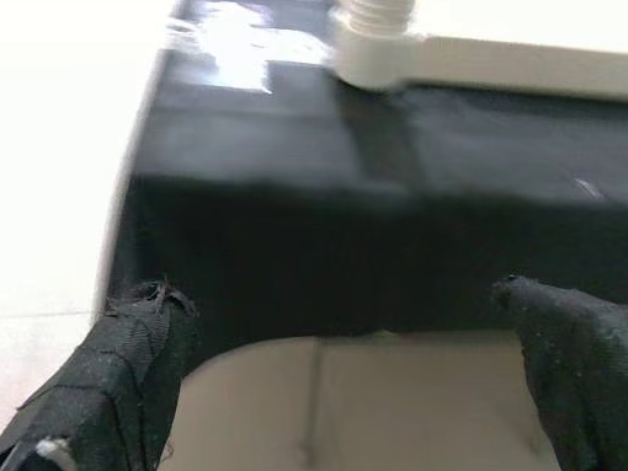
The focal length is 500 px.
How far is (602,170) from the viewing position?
0.313m

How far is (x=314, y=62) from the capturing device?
38.4 centimetres

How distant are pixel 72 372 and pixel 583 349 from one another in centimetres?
7.6

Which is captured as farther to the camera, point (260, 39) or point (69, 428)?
point (260, 39)

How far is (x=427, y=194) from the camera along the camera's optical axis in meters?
0.286

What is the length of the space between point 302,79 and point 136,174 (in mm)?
152

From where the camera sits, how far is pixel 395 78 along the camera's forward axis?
0.340 m

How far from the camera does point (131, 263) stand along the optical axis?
270 millimetres

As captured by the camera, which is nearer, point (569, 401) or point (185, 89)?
point (569, 401)

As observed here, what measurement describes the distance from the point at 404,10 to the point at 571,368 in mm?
278

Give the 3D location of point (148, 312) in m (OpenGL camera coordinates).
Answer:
(-0.028, -0.013, -0.083)

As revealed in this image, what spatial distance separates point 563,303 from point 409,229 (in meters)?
0.198

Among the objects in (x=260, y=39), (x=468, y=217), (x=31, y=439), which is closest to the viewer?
(x=31, y=439)

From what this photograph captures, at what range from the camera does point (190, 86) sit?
0.339m

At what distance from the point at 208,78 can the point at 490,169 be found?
0.199 metres

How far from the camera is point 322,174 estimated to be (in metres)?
0.283

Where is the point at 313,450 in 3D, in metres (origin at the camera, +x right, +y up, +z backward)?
(-0.002, -0.386, -0.870)

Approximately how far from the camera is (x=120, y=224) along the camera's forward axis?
0.269 metres

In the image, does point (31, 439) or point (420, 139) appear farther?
point (420, 139)

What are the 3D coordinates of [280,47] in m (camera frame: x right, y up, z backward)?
(-0.027, 0.148, -0.396)

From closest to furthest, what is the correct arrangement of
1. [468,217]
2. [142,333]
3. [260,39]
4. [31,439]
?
[31,439] → [142,333] → [468,217] → [260,39]

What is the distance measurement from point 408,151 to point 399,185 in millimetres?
32

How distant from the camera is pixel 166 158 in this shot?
0.276m
